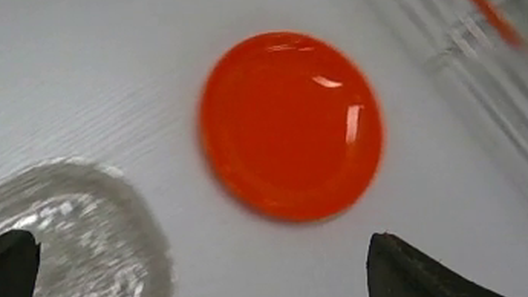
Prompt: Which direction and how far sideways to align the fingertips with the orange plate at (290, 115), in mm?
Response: Right by 59mm

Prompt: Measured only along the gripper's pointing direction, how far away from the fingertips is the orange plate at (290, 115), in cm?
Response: 25.9cm

